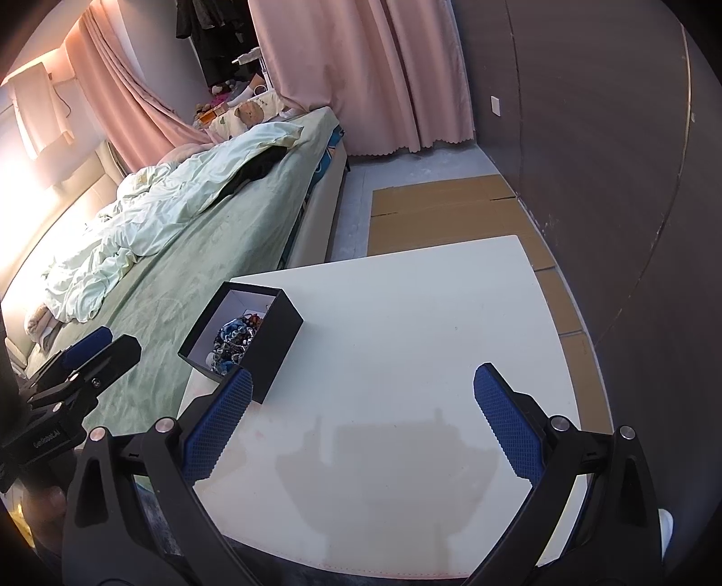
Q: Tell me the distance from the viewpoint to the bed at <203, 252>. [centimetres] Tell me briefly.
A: The bed at <203, 252> sits about 54.6 cm away.
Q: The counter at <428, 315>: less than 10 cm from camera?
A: No
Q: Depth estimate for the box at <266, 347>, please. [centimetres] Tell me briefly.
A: Somewhere near 27.5 cm.
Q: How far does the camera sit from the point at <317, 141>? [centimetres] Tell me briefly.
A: About 101.8 cm.
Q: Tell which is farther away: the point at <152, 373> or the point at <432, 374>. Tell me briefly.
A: the point at <152, 373>
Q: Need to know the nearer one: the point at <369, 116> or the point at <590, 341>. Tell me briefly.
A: Pretty sure it's the point at <590, 341>.
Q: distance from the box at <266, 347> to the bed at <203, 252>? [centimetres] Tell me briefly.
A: approx 40.0 cm
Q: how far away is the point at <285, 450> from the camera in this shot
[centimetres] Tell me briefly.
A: The point at <285, 450> sits about 22.9 cm away.
